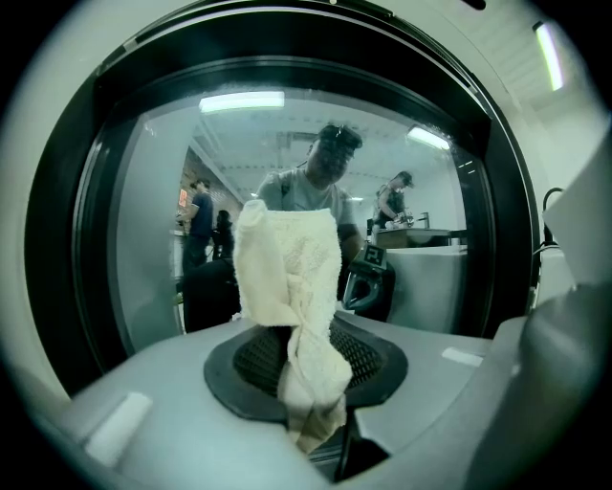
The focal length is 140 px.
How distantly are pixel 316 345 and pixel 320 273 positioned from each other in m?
0.049

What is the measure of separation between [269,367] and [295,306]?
4.9cm

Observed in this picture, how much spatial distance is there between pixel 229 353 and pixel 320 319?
5.7 centimetres

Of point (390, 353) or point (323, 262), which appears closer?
point (390, 353)

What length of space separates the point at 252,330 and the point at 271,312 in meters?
0.016

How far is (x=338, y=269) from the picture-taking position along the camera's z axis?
10.2cm

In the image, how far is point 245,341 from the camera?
64 mm

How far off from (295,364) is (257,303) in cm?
5.0

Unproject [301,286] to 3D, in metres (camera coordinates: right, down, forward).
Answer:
(-0.003, 0.030, 0.096)

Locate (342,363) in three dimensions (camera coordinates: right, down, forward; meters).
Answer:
(0.024, 0.078, 0.075)

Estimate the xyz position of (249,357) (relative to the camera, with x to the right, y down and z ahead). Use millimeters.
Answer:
(-32, 64, 64)

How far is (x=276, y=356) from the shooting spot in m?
0.092

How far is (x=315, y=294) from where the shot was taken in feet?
0.309

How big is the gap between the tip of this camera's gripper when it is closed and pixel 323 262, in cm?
4.0

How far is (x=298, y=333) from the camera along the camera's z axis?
0.086 metres

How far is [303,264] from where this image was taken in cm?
10.1

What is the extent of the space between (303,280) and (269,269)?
25mm

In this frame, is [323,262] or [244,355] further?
[323,262]

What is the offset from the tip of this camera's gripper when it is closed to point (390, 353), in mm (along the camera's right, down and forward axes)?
(32, -1, -58)

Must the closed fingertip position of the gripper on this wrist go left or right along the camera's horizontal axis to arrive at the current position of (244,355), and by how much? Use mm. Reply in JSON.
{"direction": "left", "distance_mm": 40}

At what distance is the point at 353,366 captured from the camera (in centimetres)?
7.4

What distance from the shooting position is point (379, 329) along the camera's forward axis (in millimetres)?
70

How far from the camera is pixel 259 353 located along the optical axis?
74mm
